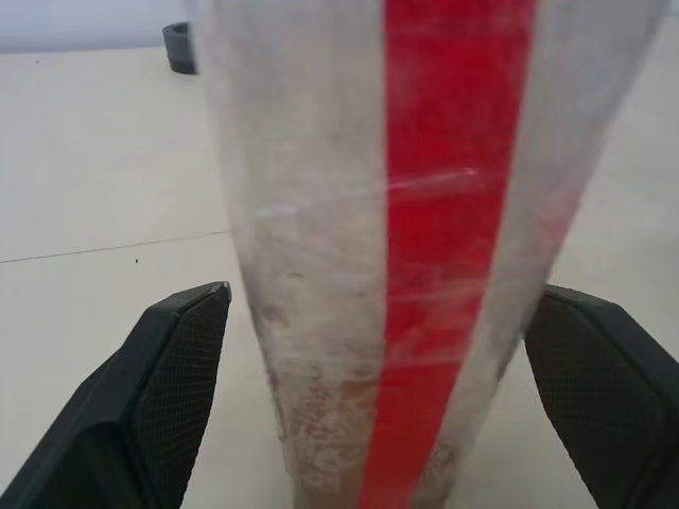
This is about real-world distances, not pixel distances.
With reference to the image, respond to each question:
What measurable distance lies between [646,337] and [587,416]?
0.016 metres

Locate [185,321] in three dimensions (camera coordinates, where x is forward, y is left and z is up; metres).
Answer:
(0.074, 0.028, -0.012)

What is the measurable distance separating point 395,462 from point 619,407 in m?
0.038

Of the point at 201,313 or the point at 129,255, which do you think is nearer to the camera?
the point at 201,313

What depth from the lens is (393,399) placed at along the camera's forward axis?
6.7 centimetres

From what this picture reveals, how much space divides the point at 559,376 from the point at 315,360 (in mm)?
48

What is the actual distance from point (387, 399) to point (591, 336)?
3.6 cm

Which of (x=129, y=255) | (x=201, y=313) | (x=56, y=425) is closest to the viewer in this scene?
(x=56, y=425)

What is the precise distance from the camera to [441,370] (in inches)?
2.62

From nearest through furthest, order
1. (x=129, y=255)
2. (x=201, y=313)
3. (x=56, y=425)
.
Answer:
(x=56, y=425) → (x=201, y=313) → (x=129, y=255)

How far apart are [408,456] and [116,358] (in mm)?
52

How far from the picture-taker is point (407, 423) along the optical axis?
7.0 cm

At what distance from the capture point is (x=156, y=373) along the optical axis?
63mm

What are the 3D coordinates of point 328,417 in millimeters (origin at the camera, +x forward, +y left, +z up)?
(69, 2, -27)

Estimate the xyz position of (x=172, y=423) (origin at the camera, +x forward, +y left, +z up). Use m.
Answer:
(0.066, 0.027, -0.027)

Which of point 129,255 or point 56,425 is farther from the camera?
point 129,255

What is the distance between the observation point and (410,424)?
0.071 m

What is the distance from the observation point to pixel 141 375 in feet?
0.199

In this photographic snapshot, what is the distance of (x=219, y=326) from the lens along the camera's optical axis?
92 mm

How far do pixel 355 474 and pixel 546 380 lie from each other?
1.63 inches

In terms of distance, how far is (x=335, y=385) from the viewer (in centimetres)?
6.6

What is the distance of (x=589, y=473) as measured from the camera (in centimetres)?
7.1
